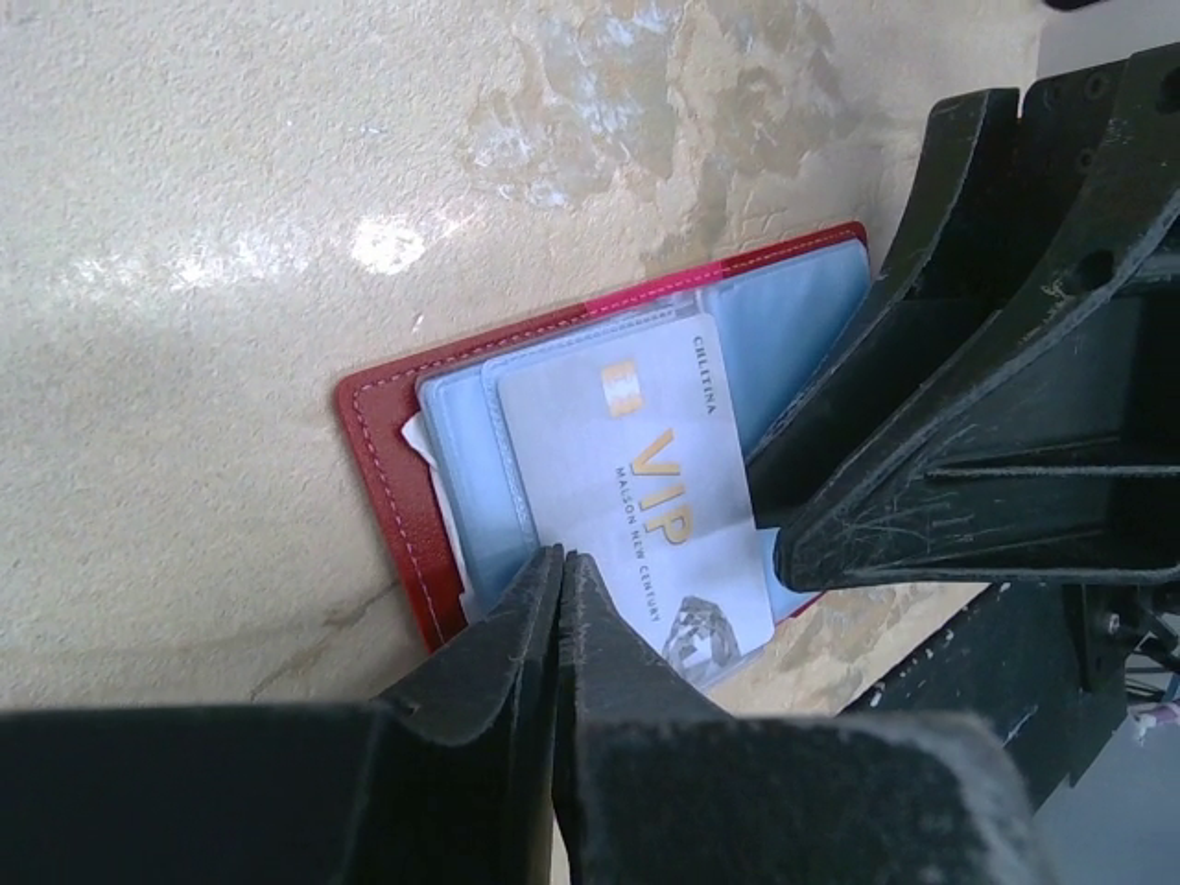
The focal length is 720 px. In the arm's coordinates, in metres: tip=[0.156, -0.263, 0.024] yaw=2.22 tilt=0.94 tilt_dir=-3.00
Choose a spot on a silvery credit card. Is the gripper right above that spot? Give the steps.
Silvery credit card: at (620, 424)
Spot straight below the gripper: (530, 555)
Gap right in the image ≈ 0.015 m
Gap up in the image ≈ 0.029 m
Image right, in the arm's axes = (cos(yaw), sin(yaw)) = (cos(2.22), sin(2.22)) = (-0.605, 0.797)
Image up, in the arm's axes = (-sin(yaw), cos(yaw)) = (-0.797, -0.605)
Move = gap right · image right + gap up · image up = 0.015 · (-0.605, 0.797) + 0.029 · (-0.797, -0.605) = (-0.032, -0.006) m
Goal = tip + move = (0.156, -0.263) + (-0.032, -0.006) = (0.124, -0.269) m
Length of the move = √((-0.032)² + (-0.006)²) = 0.033 m
Lined up (within 0.02 m)? 0.033 ≥ 0.02, so no
